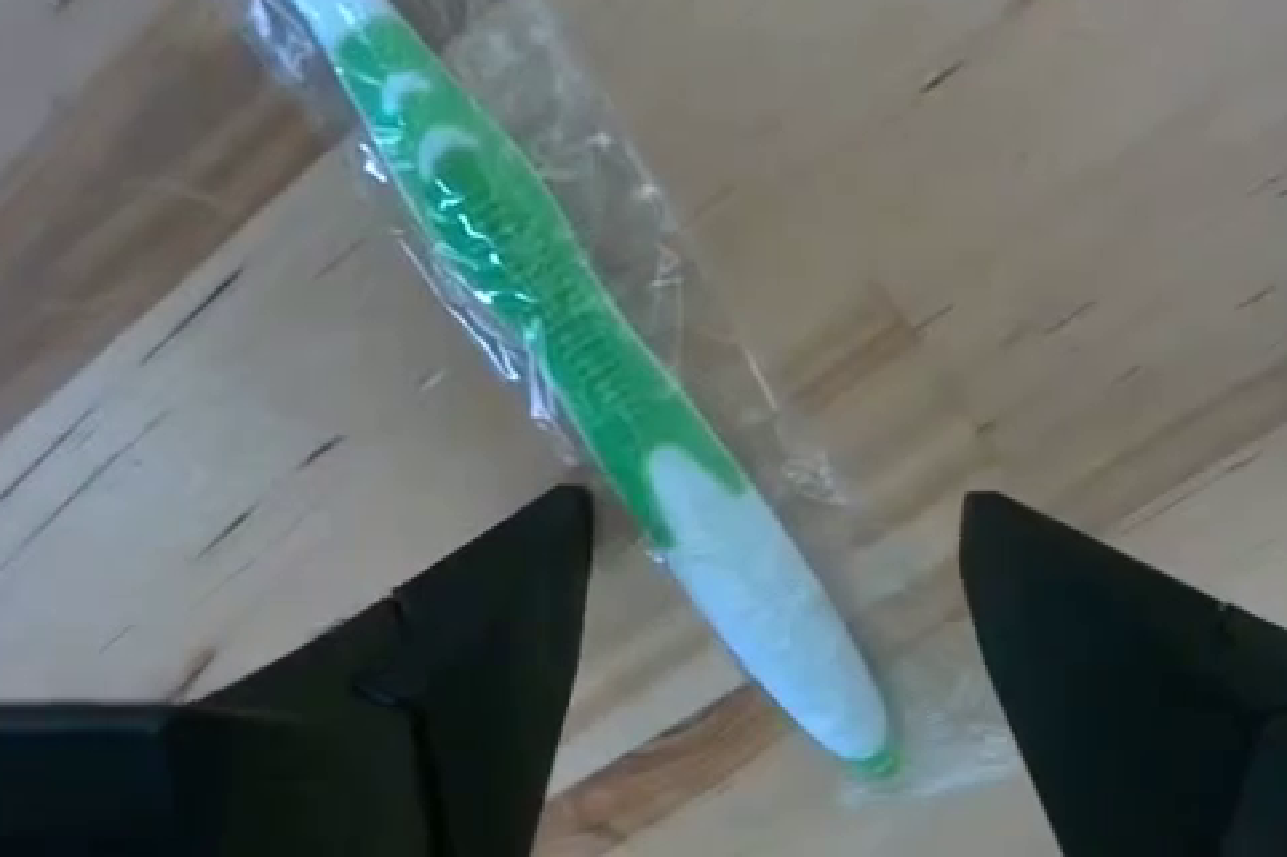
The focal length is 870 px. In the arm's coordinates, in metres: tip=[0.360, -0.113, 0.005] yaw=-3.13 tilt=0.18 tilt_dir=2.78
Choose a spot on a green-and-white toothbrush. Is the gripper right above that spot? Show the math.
Green-and-white toothbrush: at (583, 351)
Going straight down, the gripper lands at: (771, 534)
Error right in the picture ≈ -0.023 m
Error up in the picture ≈ 0.032 m
Picture right, in the arm's axes = (cos(yaw), sin(yaw)) = (cos(-3.13), sin(-3.13)) = (-1.000, -0.012)
Picture up, in the arm's axes = (-sin(yaw), cos(yaw)) = (0.012, -1.000)
Move = error right × picture right + error up × picture up = -0.023 × (-1.000, -0.012) + 0.032 × (0.012, -1.000) = (0.023, -0.032) m
Goal = tip + move = (0.360, -0.113) + (0.023, -0.032) = (0.383, -0.145) m
Distance to move = √(0.023² + (-0.032)²) = 0.039 m
Lined up (within 0.02 m)? 0.039 ≥ 0.02, so no
